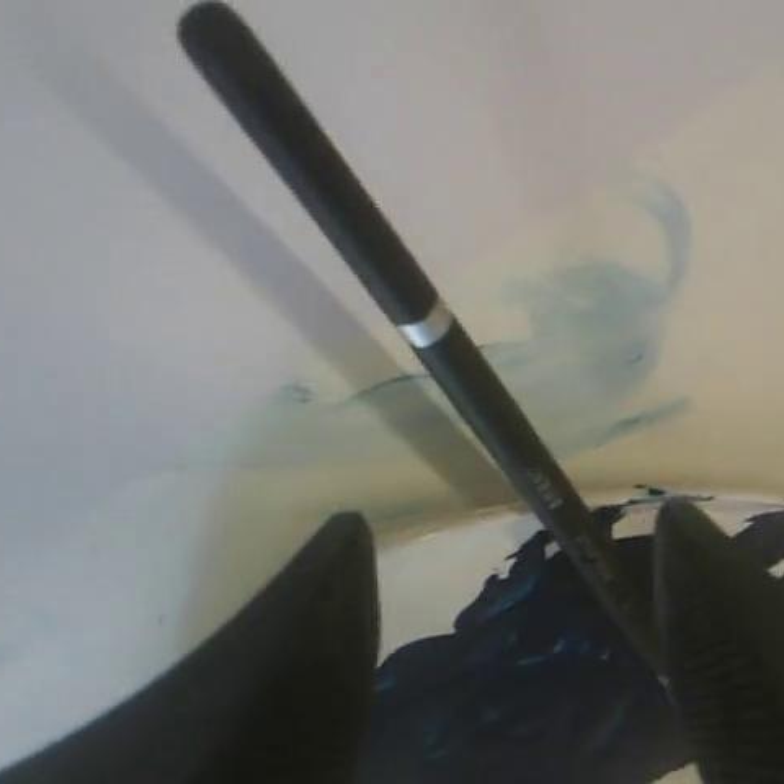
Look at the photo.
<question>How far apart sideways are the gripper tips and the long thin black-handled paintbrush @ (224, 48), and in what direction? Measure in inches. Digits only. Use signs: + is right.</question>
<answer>-1.4</answer>
